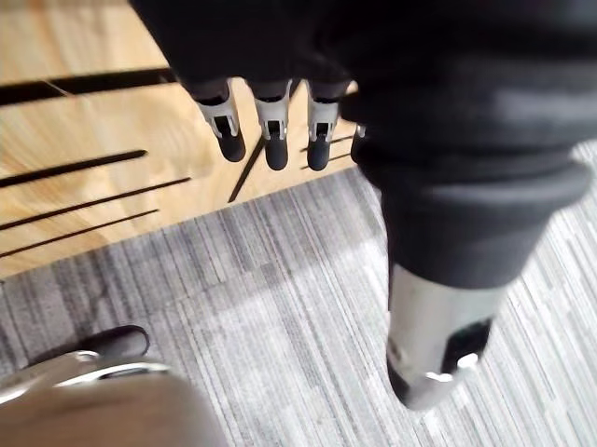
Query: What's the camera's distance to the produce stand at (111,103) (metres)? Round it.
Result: around 0.19 metres
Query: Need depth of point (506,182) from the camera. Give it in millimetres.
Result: around 63 millimetres
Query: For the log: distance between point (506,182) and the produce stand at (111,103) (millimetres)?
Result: around 234 millimetres
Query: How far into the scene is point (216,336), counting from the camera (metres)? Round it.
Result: around 0.59 metres
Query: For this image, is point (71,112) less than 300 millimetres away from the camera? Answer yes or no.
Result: yes
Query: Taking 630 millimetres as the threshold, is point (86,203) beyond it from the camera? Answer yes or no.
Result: no
